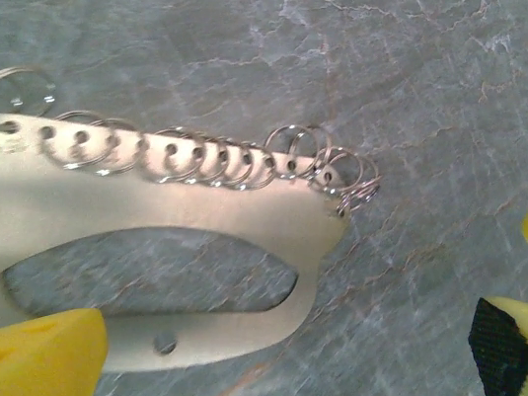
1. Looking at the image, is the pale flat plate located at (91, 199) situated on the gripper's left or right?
left
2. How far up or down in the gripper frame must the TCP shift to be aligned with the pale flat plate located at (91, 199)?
0.6 cm up
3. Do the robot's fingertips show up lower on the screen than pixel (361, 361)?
no
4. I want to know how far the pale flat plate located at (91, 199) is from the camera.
approximately 13.3 cm
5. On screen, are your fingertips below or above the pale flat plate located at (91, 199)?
below
